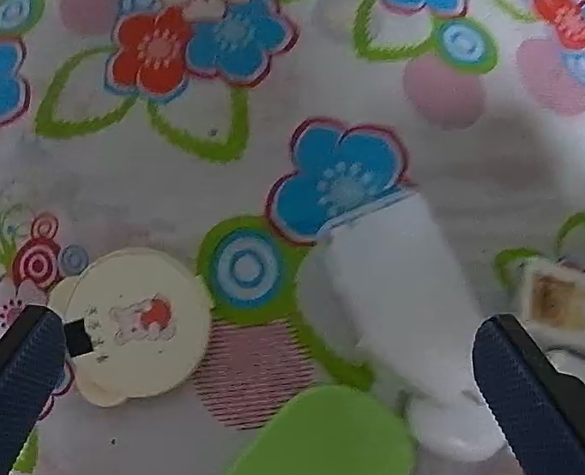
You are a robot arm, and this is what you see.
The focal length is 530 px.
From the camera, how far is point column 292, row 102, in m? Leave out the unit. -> 0.300
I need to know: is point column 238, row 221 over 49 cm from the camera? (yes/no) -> No
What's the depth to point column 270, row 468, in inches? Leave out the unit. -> 9.2
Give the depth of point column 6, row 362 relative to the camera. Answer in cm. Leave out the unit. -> 8.9
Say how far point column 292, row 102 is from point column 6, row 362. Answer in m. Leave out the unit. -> 0.242
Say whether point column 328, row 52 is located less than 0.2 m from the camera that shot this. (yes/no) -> No
